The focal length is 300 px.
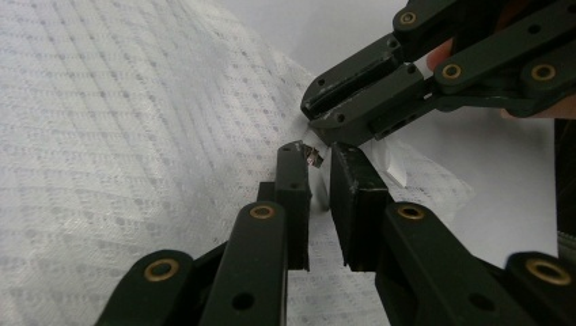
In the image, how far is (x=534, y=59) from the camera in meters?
0.085

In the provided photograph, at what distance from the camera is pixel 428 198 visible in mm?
133

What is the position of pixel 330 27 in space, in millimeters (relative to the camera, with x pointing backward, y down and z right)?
(-154, -71, 22)

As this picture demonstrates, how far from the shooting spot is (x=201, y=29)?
120mm

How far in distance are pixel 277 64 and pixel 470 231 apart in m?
0.122

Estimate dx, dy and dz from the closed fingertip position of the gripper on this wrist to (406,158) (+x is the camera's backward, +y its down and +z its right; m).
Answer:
(-0.024, -0.004, 0.045)

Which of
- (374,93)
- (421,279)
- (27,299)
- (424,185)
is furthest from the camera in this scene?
(424,185)

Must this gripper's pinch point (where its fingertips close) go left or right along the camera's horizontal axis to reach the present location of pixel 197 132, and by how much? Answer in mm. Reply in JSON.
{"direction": "left", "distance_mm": 42}

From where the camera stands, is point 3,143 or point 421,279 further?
point 3,143

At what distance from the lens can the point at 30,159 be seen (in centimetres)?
8.4

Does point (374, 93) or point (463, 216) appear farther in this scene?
point (463, 216)

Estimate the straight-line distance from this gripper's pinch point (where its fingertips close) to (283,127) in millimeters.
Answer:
22

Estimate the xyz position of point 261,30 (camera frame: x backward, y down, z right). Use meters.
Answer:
(-0.136, -0.061, -0.012)

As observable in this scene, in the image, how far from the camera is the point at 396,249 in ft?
0.205

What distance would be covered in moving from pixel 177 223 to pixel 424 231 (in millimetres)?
71

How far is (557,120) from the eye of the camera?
0.218m

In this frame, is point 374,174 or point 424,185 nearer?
point 374,174

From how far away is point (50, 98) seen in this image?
0.300ft

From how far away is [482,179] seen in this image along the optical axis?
160 millimetres

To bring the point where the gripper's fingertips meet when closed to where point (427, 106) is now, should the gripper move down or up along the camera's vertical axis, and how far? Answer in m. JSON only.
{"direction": "up", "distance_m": 0.021}

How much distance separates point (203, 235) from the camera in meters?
0.096

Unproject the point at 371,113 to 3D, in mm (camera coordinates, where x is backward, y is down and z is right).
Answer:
(-101, -17, 28)

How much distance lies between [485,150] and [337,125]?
0.122 m

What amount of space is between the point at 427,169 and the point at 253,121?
8.2 cm

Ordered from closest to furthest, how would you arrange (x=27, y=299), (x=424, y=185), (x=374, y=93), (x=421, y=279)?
(x=421, y=279) → (x=27, y=299) → (x=374, y=93) → (x=424, y=185)

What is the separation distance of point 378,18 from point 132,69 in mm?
139
